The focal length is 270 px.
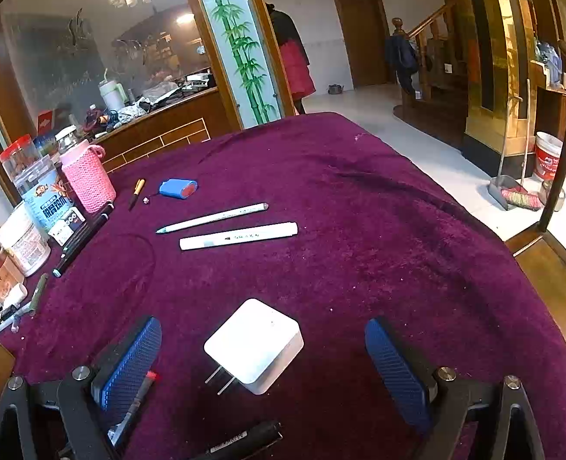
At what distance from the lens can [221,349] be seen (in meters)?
0.151

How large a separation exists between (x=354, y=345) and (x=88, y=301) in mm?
285

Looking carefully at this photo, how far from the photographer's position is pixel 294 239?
0.257 m

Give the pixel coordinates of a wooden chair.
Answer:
(562, 246)

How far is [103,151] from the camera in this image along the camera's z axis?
1.403ft

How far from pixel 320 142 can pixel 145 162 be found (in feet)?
1.444

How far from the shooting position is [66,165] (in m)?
0.373

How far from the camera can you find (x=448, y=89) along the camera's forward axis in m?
2.256

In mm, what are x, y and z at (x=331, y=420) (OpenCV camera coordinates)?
(30, 108, 122)

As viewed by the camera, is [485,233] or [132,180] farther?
[132,180]

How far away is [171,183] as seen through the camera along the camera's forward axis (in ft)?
1.333

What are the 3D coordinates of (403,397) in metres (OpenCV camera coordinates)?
(0.042, 0.055, 0.070)

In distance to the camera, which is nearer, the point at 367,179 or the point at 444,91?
the point at 367,179

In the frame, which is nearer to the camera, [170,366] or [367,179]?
[170,366]

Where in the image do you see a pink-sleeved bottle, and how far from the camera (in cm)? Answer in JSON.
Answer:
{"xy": [87, 177], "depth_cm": 40.0}

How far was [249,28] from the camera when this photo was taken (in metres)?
0.975

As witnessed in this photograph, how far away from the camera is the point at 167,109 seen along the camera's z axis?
0.979 m

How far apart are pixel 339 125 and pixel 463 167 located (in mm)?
1736

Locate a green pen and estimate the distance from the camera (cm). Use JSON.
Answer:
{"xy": [37, 289], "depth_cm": 26.4}

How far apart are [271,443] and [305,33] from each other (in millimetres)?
4686

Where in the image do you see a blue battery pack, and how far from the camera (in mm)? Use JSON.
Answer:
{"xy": [178, 187], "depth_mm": 385}

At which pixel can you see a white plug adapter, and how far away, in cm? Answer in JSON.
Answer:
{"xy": [256, 344], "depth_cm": 15.0}
